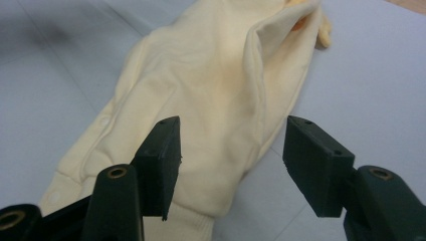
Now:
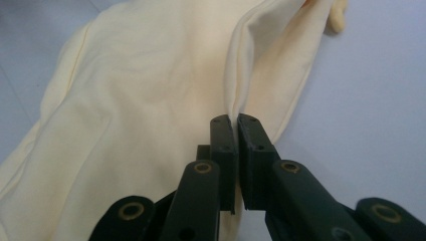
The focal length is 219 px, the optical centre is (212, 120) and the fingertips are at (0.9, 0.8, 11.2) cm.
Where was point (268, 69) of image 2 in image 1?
[276, 70]
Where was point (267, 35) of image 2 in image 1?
[272, 41]
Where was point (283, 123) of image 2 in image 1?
[291, 105]
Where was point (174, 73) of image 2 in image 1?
[209, 68]
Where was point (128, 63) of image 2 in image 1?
[180, 58]
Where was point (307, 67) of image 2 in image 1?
[305, 68]
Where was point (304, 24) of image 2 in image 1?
[300, 40]
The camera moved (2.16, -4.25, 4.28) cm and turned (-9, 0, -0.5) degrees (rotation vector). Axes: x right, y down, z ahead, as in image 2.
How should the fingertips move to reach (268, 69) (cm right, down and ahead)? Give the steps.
Match in image 1: (276, 70)
Lens distortion: small
With the camera's turn undone = (276, 70) rotated by (9, 0, 0.5) degrees = (280, 33)
Shift in y = 33 - 69 = -36 px
Pixels from centre = 33 - 120 = -87 px
Depth = (focal length · move down - pixels from centre · move ahead) / shift = (219 · (-4.25) - (-87) · 4.28) / (-36) = (-930.75 - (-372.36)) / (-36) = -558.39 / (-36) = 15.5 cm
Right of the camera = (x - centre x) · depth / focal length = (268 - 212) · 15.5 / 219 = 4.0 cm
Down from the camera = (y - centre y) · depth / focal length = (69 - 120) · 15.5 / 219 = -3.6 cm
From the fingertips = (right, down, depth) - fingertips = (4.0, -3.6, 15.5) - (0.9, 0.8, 11.2) = (3.1, -4.4, 4.3) cm
Would the fingertips close on that exact spot? no
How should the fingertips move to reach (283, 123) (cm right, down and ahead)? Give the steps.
Match in image 1: (291, 105)
Lens distortion: small
With the camera's turn undone = (291, 105) rotated by (9, 0, 0.5) degrees = (293, 70)
Shift in y = 70 - 123 = -53 px
Pixels from centre = 70 - 120 = -50 px
Depth = (focal length · move down - pixels from centre · move ahead) / shift = (219 · (-4.25) - (-50) · 4.28) / (-53) = (-930.75 - (-214)) / (-53) = -716.75 / (-53) = 13.5 cm
Right of the camera = (x - centre x) · depth / focal length = (283 - 212) · 13.5 / 219 = 4.4 cm
Down from the camera = (y - centre y) · depth / focal length = (123 - 120) · 13.5 / 219 = 0.2 cm
From the fingertips = (right, down, depth) - fingertips = (4.4, 0.2, 13.5) - (0.9, 0.8, 11.2) = (3.5, -0.6, 2.3) cm
Would the fingertips close on that exact spot? no
